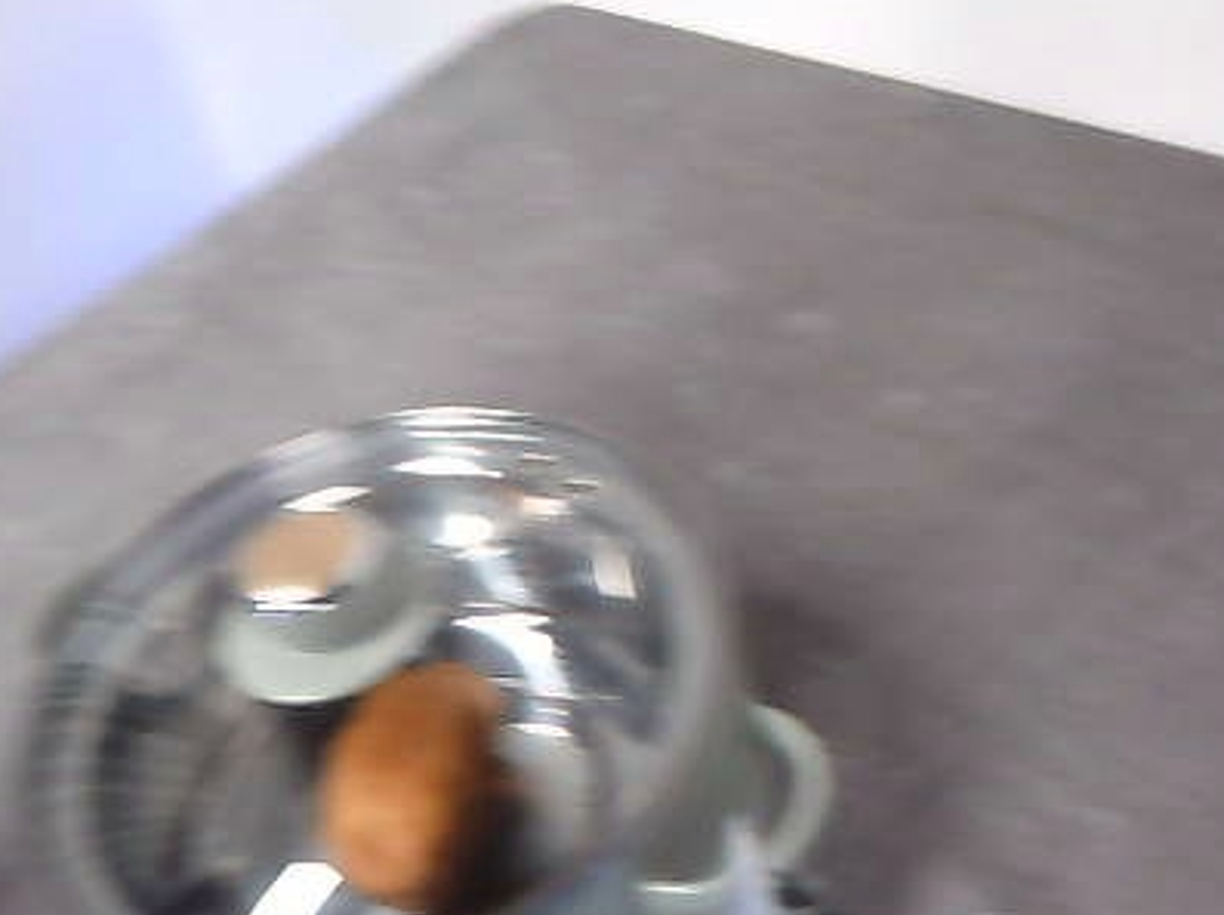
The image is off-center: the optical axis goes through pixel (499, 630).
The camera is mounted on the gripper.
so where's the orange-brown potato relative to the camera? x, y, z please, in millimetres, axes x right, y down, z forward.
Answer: (-30, 52, 459)
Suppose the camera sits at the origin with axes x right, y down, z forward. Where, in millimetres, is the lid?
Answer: (-5, -34, 521)
